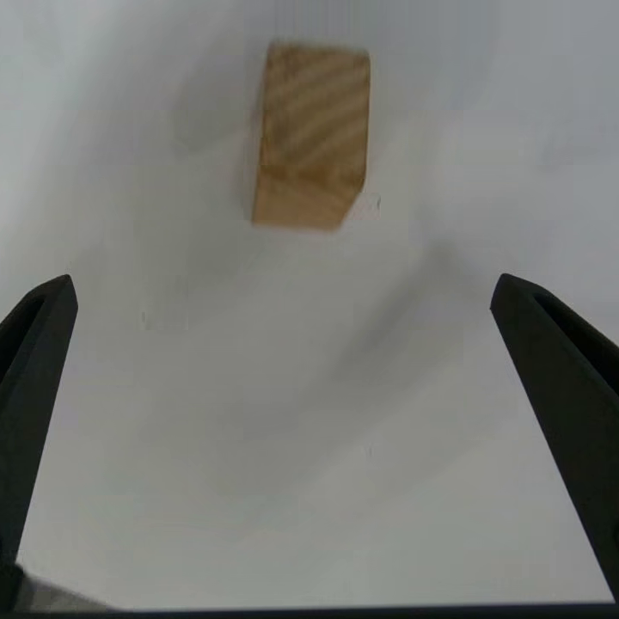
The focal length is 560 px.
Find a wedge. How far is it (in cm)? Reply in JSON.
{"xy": [311, 138], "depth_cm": 13.0}
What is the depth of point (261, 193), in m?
0.140
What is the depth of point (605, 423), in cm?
8.6
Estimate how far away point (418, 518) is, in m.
0.239
